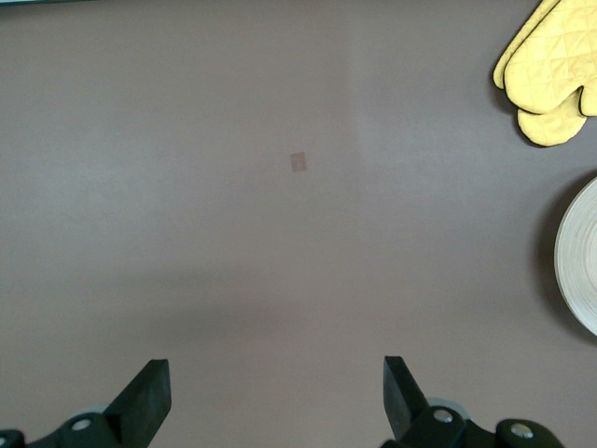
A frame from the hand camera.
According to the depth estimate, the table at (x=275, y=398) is 23.9 in from the camera.
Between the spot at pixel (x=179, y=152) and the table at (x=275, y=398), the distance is 17.3 in.
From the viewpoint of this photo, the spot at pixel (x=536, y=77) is 21.0 in away.
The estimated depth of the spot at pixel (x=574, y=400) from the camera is 23.1 in.
